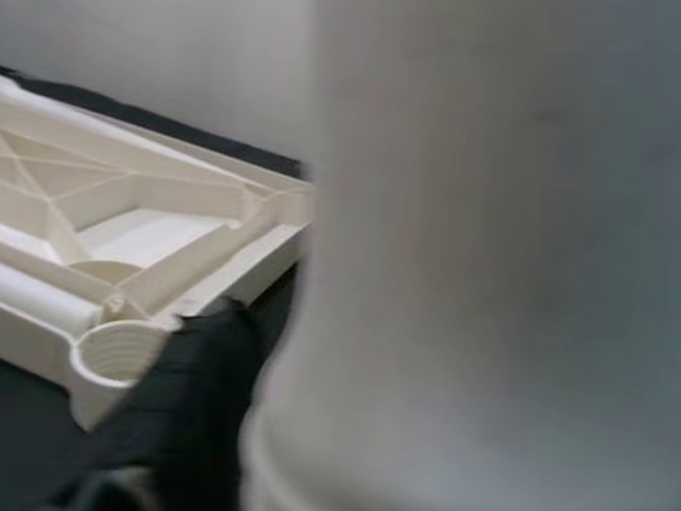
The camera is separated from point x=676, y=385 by 69 millimeters.
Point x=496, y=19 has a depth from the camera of 64 millimeters.
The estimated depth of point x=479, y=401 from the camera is 66 millimeters.
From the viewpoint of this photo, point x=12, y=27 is 864 millimeters away.
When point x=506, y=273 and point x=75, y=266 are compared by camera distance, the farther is point x=75, y=266.
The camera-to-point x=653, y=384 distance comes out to 69 millimeters.
